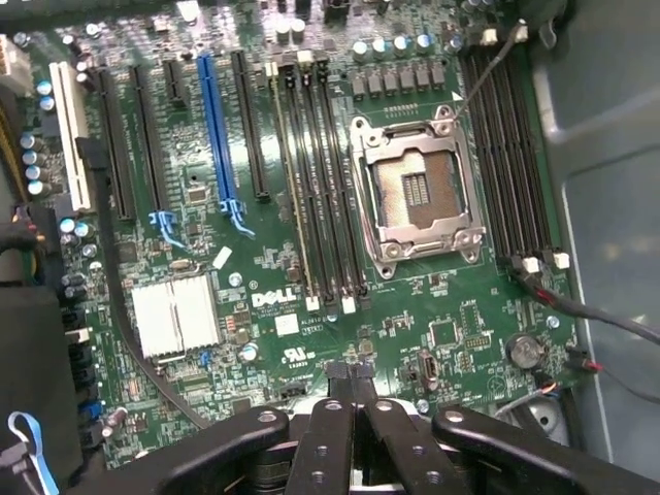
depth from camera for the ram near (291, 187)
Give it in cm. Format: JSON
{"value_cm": 24.9}
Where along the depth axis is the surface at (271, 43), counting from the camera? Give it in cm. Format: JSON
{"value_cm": 25.5}
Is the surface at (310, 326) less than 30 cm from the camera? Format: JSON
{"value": true}
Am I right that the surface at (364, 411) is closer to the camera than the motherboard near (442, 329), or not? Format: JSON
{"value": true}
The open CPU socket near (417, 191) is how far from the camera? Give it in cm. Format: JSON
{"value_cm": 25.7}
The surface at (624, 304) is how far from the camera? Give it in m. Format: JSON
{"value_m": 0.227}
